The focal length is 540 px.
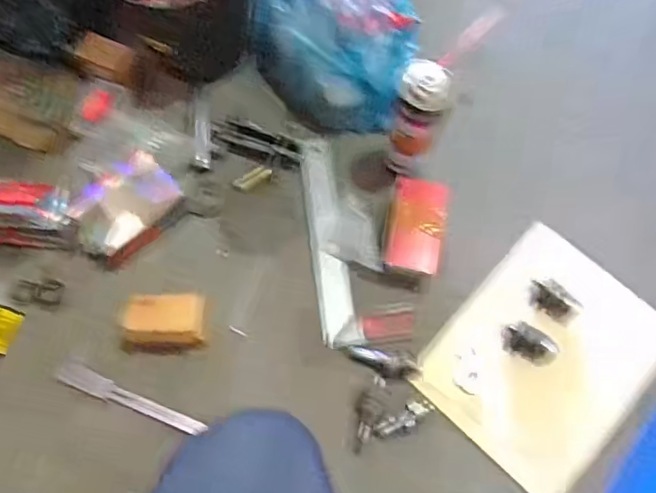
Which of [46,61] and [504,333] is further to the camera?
[46,61]

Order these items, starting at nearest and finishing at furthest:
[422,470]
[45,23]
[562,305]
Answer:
[422,470]
[562,305]
[45,23]

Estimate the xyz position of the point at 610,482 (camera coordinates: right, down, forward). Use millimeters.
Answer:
(341, 285, 655)

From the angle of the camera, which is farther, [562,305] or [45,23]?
[45,23]

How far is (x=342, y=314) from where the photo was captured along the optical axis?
719mm

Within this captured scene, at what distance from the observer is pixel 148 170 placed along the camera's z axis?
720 mm

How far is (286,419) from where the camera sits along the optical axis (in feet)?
1.93

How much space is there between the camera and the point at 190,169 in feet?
2.53

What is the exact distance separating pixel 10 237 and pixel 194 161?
0.888 feet

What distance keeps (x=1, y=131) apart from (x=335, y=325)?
546 millimetres

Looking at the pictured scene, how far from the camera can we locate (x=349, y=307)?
71.7 centimetres

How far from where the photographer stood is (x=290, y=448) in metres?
0.56

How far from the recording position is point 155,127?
0.77m

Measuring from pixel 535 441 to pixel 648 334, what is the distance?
0.639ft

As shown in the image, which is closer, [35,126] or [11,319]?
[11,319]

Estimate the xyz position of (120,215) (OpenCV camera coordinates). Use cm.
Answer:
(-27.0, -4.0, 70.6)

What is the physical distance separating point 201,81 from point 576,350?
653 millimetres

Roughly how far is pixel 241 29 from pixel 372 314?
1.594 ft

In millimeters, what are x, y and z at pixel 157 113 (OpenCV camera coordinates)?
(-250, -194, 794)

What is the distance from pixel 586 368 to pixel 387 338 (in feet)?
0.84

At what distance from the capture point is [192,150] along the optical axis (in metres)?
0.78

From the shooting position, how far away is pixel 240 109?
820mm

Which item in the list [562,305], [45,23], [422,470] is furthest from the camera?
[45,23]
